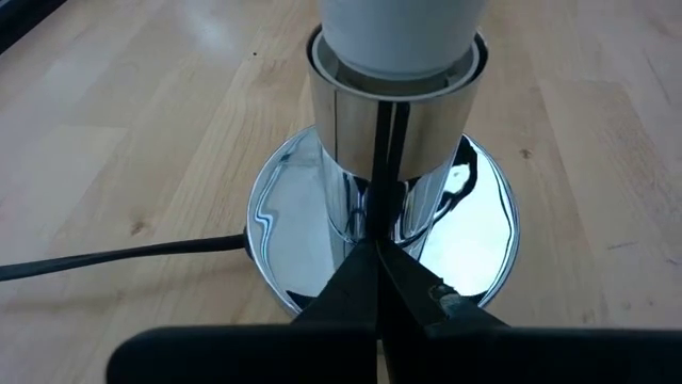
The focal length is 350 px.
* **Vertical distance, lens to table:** 122 mm.
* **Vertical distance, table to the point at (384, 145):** 66 mm.
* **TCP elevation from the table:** 21 mm.
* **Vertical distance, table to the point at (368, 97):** 78 mm.
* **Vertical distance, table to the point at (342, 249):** 18 mm.
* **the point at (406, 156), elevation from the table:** 62 mm.
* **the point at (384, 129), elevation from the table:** 70 mm.
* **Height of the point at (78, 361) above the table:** 0 mm.
